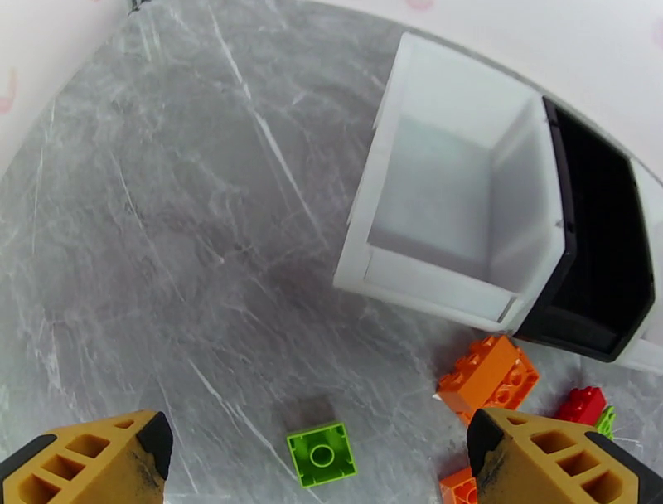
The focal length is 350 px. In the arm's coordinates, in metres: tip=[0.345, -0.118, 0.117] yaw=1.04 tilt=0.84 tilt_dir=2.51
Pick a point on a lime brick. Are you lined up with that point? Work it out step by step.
Lime brick: at (322, 453)
Spot straight below the gripper: (301, 409)
Offset right in the picture ≈ 0.010 m
Offset up in the picture ≈ -0.025 m
Picture right, in the arm's axes = (cos(yaw), sin(yaw)) = (cos(1.04), sin(1.04)) = (0.506, 0.862)
Picture up, in the arm's axes = (-sin(yaw), cos(yaw)) = (-0.862, 0.506)
Move = offset right × picture right + offset up × picture up = 0.010 × (0.506, 0.862) + (-0.025) × (-0.862, 0.506) = (0.027, -0.004) m
Target = tip + move = (0.345, -0.118) + (0.027, -0.004) = (0.372, -0.122) m
Distance to move = √(0.027² + (-0.004)²) = 0.027 m
Lined up (within 0.02 m)? 0.027 ≥ 0.02, so no
